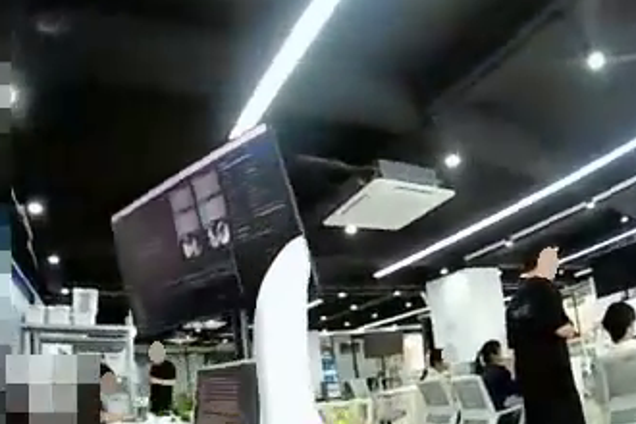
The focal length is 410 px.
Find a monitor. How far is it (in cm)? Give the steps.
Pixel: (201, 238)
Edge pixels: (186, 171), (231, 311)
Size in pixels = √((231 - 186)² + (311 - 171)²) = 147 px
Physical size ≈ 34.4 cm
Depth = focal length × physical size / size in pixels = 410 × 34.4 / 147 = 95.9 cm
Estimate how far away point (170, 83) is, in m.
2.43
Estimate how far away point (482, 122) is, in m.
2.89
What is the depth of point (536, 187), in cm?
369.1
